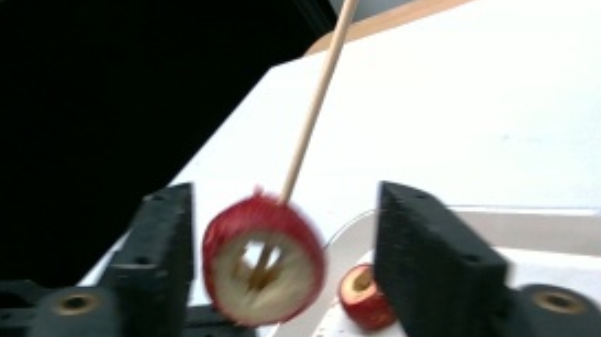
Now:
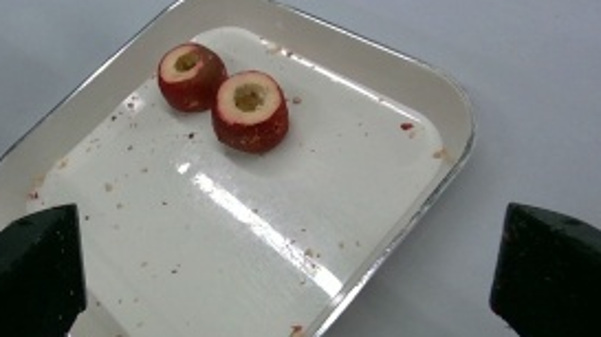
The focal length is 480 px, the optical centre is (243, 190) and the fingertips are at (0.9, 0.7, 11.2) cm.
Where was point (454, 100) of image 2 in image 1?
out of view
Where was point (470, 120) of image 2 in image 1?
out of view
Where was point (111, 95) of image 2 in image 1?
[299, 333]
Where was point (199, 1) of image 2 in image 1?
[356, 227]
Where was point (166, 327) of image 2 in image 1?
out of view
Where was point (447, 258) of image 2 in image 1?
out of view
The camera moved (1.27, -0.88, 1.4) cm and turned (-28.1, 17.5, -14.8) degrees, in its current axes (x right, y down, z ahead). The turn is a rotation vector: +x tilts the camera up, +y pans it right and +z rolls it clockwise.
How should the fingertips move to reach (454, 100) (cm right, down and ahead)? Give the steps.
In image 1: out of view, so can't triangulate
Estimated depth ≈ 16.2 cm
Right of the camera = (x - centre x) × depth / focal length = (454 - 243) × 16.2 / 480 = 7.1 cm
Down from the camera = (y - centre y) × depth / focal length = (100 - 190) × 16.2 / 480 = -3.0 cm
From the fingertips = (right, down, depth) - fingertips = (7.1, -3.0, 16.2) - (0.9, 0.7, 11.2) = (6.2, -3.7, 5.0) cm
Between the fingers? no
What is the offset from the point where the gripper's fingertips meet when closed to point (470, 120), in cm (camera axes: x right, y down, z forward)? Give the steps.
In image 1: out of view, so can't triangulate
Estimated depth ≈ 15.4 cm
Right of the camera = (x - centre x) × depth / focal length = (470 - 243) × 15.4 / 480 = 7.3 cm
Down from the camera = (y - centre y) × depth / focal length = (120 - 190) × 15.4 / 480 = -2.2 cm
From the fingertips = (right, down, depth) - fingertips = (7.3, -2.2, 15.4) - (0.9, 0.7, 11.2) = (6.4, -2.9, 4.2) cm
Between the fingers? no
